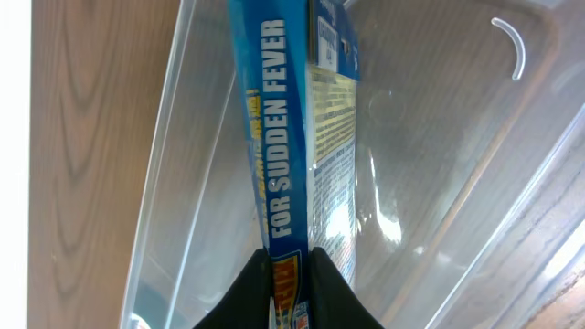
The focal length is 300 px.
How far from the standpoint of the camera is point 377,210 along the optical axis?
18.5 cm

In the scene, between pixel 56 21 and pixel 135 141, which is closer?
pixel 135 141

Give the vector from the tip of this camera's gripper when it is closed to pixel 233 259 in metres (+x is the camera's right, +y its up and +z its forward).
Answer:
(-0.047, -0.046, 0.156)

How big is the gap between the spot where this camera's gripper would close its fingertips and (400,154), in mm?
109

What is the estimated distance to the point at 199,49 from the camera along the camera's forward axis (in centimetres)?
22.9

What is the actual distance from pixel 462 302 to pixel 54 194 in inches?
17.85

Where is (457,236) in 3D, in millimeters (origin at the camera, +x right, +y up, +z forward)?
(95, -41, 166)

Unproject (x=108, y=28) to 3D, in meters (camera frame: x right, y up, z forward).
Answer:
(-0.169, 0.125, 0.273)

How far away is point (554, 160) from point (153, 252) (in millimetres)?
325

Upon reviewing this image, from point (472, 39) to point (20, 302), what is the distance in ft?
2.219

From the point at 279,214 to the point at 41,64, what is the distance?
399 mm

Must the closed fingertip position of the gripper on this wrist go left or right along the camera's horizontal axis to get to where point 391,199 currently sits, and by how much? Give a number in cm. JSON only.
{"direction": "right", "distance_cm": 6.2}

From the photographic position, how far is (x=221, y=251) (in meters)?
0.255

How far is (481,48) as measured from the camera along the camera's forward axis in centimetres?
14.6

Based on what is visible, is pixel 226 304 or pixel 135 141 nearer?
pixel 226 304

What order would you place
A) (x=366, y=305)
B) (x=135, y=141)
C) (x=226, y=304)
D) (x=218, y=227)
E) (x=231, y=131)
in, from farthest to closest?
(x=135, y=141), (x=218, y=227), (x=231, y=131), (x=366, y=305), (x=226, y=304)

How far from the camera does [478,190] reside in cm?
15.8

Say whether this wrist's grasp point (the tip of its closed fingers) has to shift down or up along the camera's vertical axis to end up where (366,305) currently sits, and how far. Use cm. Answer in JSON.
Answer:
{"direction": "down", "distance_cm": 6.2}

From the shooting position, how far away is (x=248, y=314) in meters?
0.062

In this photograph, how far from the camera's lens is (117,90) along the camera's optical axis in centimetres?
28.3

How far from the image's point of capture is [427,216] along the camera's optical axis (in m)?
0.172

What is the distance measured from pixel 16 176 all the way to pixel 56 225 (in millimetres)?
79

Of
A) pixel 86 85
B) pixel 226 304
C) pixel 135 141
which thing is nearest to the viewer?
pixel 226 304

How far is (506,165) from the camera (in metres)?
0.150

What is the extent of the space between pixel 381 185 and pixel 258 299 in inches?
5.12

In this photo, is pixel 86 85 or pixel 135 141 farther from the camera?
pixel 86 85

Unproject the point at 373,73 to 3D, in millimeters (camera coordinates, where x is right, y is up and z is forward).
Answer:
(49, 52, 172)
